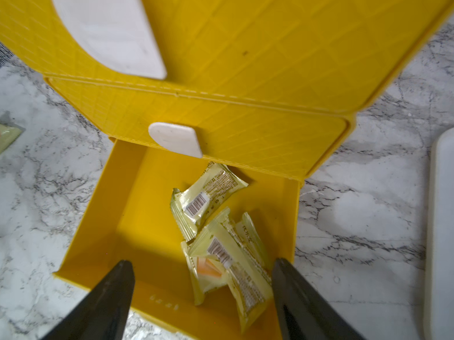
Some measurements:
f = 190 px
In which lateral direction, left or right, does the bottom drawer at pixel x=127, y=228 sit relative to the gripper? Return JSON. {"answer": "left"}
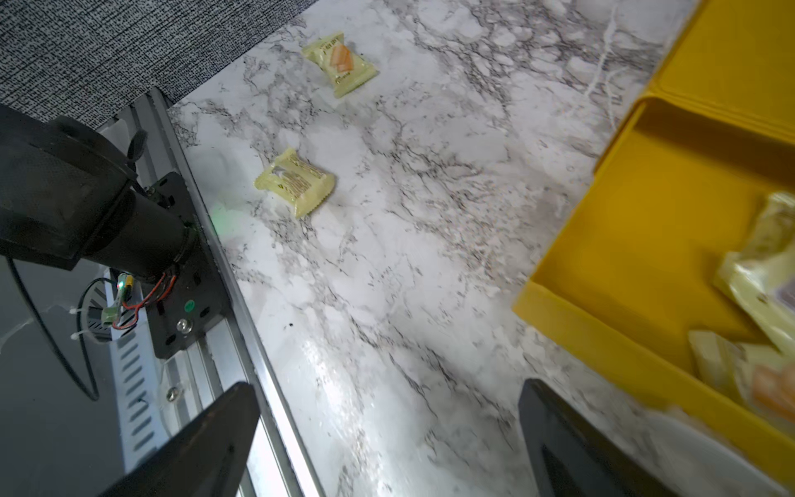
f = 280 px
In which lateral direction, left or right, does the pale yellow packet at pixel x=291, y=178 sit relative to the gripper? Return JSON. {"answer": "left"}
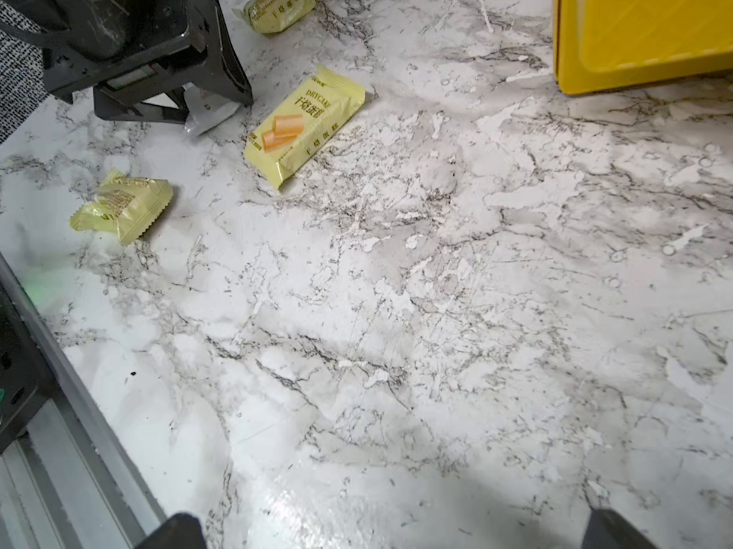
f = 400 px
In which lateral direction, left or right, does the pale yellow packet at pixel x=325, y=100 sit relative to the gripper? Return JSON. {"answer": "left"}
